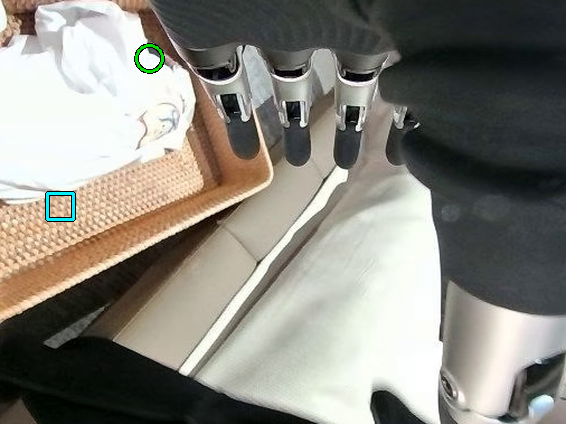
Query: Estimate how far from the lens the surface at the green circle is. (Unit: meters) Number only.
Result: 0.454
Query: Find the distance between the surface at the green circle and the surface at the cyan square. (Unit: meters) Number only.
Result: 0.204
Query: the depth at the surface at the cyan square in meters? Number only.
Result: 0.443
